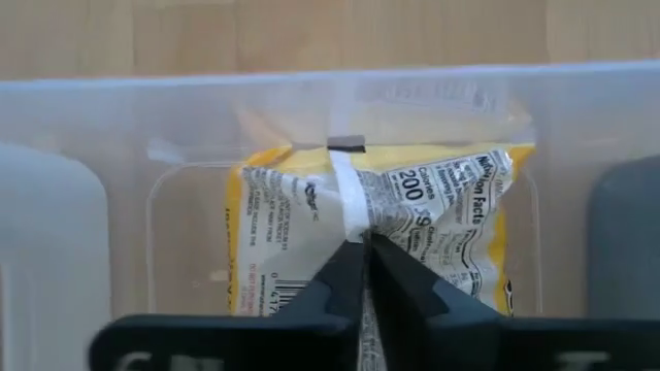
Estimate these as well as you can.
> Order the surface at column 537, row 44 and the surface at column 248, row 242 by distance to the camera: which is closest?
surface at column 248, row 242
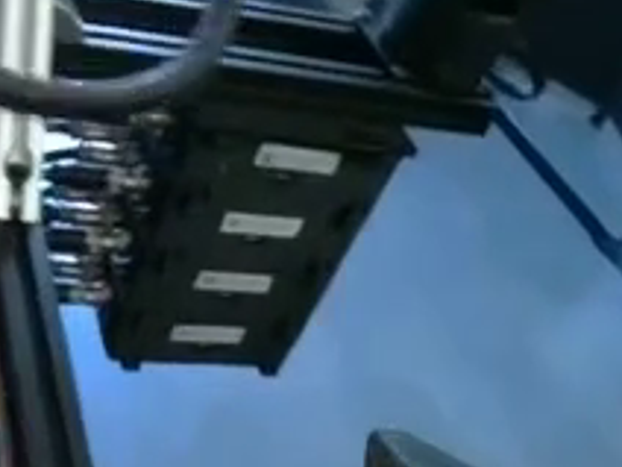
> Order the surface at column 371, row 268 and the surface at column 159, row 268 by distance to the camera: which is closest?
surface at column 159, row 268
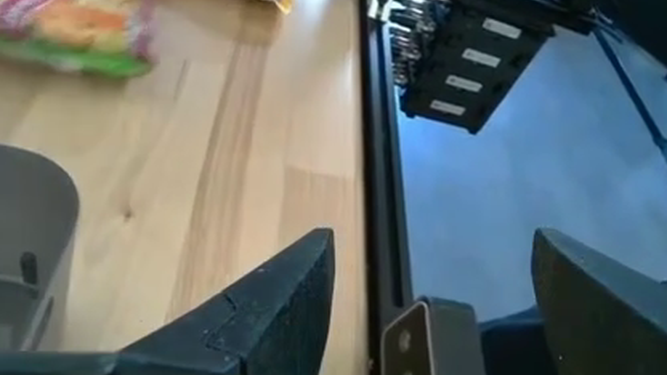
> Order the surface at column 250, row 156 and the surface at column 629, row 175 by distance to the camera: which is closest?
surface at column 250, row 156
